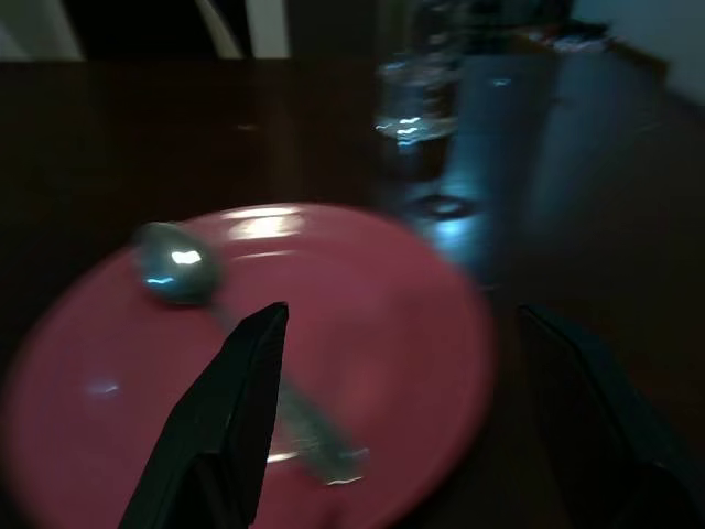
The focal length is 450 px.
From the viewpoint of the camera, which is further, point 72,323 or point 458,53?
point 458,53

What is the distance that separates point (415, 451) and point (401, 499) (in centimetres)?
2.0

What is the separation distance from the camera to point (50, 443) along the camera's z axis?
6.43 inches

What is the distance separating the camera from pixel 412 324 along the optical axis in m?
0.211

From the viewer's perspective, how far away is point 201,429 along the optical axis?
2.62 inches

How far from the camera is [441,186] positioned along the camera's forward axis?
0.339 m

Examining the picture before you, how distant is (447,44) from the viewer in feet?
1.162

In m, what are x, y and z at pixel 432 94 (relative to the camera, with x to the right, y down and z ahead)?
(0.068, -0.142, 0.378)

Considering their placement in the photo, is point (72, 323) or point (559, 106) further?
point (559, 106)

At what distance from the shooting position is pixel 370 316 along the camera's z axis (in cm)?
22.1

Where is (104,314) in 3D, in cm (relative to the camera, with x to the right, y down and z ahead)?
(-12.2, 2.7, 21.9)

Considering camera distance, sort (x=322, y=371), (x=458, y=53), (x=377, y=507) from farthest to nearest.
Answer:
1. (x=458, y=53)
2. (x=322, y=371)
3. (x=377, y=507)

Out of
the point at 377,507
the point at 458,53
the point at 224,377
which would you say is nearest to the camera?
the point at 224,377

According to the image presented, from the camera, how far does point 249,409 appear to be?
76mm

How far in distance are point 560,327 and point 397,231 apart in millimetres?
170

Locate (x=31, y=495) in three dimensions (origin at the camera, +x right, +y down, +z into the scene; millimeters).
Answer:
(-105, 77, 146)

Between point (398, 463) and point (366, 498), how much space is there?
0.016 metres

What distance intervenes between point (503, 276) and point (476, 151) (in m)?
0.170

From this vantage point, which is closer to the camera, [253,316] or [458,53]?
[253,316]

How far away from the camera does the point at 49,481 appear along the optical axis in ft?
0.495

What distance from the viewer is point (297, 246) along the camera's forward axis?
0.876 ft

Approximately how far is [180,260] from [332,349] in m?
0.090

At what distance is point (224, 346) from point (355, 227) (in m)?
0.187
